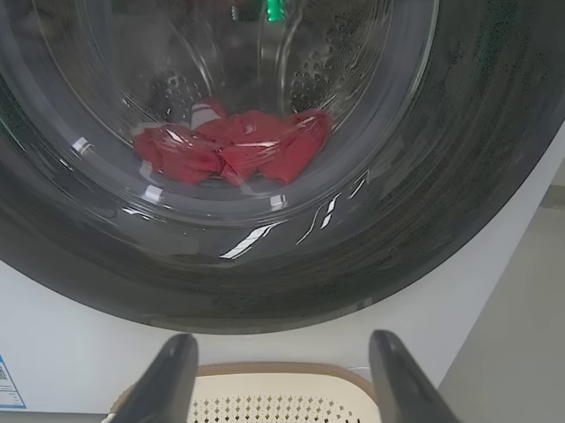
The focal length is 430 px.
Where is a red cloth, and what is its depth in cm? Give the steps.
Position in the image: (243, 143)
Endpoints: (133, 141), (321, 145)
Span in pixels = √((321 - 133)² + (145 - 141)²) = 188 px
True span ≈ 16.8 cm
Depth = focal length · true span / span in pixels = 430 · 16.8 / 188 = 38.4 cm
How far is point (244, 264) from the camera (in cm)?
34.0
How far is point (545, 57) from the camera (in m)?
0.251
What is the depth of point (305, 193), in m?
0.354
